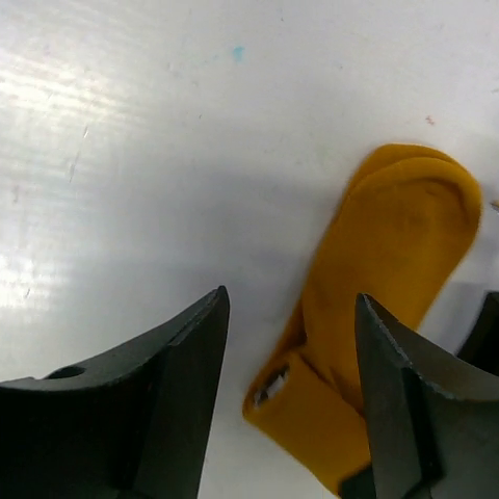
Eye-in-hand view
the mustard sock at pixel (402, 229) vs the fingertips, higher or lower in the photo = higher
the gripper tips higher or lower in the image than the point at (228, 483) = higher
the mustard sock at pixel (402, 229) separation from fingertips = 3.6 inches
